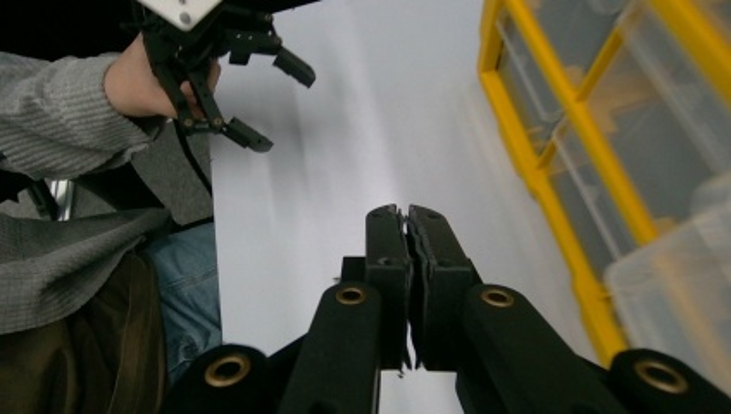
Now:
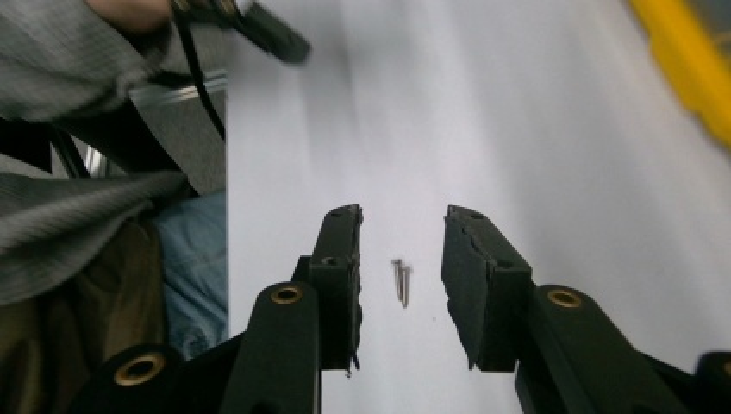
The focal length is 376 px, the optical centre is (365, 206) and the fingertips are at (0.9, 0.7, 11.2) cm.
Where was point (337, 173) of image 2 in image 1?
[294, 219]
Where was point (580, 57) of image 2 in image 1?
[457, 133]
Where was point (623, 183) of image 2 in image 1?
[479, 224]
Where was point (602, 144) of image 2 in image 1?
[469, 196]
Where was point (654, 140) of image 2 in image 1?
[499, 193]
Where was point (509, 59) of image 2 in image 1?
[412, 134]
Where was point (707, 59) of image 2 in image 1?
[523, 143]
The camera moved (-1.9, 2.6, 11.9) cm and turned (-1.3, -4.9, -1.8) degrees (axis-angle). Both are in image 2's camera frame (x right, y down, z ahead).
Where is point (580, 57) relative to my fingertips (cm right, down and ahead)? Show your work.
Match in image 1: (457, 133)
Lens distortion: small
Without the rotation = (457, 133) rotated by (1.3, 4.9, 1.8) degrees = (495, 126)
Disparity in x = 495 − 580 = -85 px
Pixels from centre = 495 − 365 = 130 px
Depth = (focal length × move right − pixels from centre × move ahead) ÷ disparity = (376 × (-1.9) − 130 × 11.9) ÷ (-85) = (-714.4 − 1547) ÷ (-85) = -2261.4 ÷ (-85) = 26.6 cm
Right of the camera ≈ 15.4 cm
Down from the camera ≈ -10.6 cm
Offset = (right, down, depth) − fingertips = (15.4, -10.6, 26.6) − (0.9, 0.7, 11.2) = (14.5, -11.3, 15.4) cm
Would closing now pinch that exact spot? no
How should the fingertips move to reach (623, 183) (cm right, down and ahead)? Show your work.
Match in image 1: (479, 224)
Lens distortion: small
Without the rotation = (479, 224) rotated by (1.3, 4.9, 1.8) degrees = (514, 220)
Disparity in x = 514 − 623 = -109 px
Pixels from centre = 514 − 365 = 149 px
Depth = (focal length × move right − pixels from centre × move ahead) ÷ disparity = (376 × (-1.9) − 149 × 11.9) ÷ (-109) = (-714.4 − 1773.1) ÷ (-109) = -2487.5 ÷ (-109) = 22.8 cm
Right of the camera ≈ 15.8 cm
Down from the camera ≈ -1.4 cm
Offset = (right, down, depth) − fingertips = (15.8, -1.4, 22.8) − (0.9, 0.7, 11.2) = (14.9, -2.1, 11.6) cm
Would closing now pinch that exact spot? no
